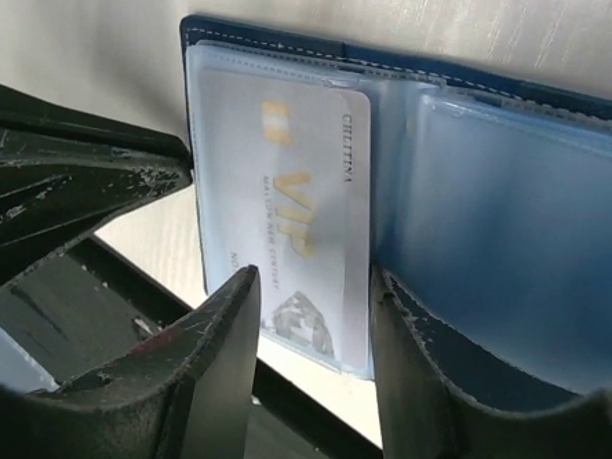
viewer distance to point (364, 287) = 0.146 metres
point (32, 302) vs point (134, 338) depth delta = 0.055 metres
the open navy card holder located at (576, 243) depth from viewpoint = 0.107 metres
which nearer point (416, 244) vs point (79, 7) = point (416, 244)
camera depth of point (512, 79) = 0.110 metres
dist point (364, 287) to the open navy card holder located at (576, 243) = 0.056 metres
